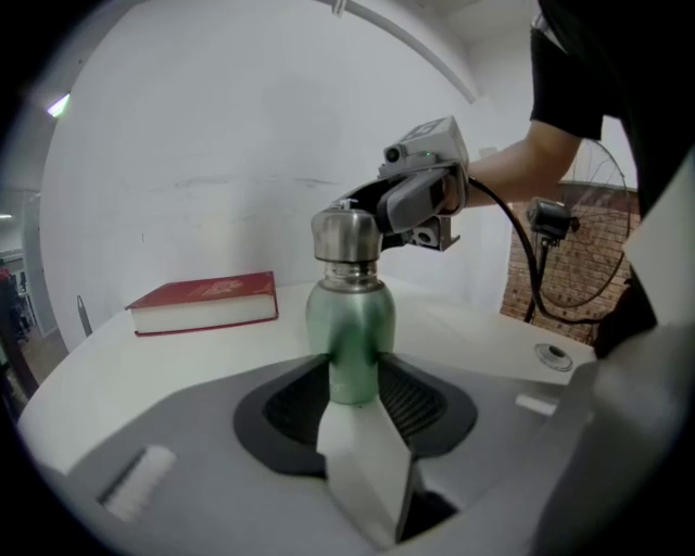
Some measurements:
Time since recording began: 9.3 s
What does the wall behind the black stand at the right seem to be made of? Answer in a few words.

Brick

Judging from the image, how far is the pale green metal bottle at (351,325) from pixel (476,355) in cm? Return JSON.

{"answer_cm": 18.4}

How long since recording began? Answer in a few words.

9.3 seconds

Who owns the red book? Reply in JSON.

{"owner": null, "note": "can't tell from the photo"}

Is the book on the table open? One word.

No

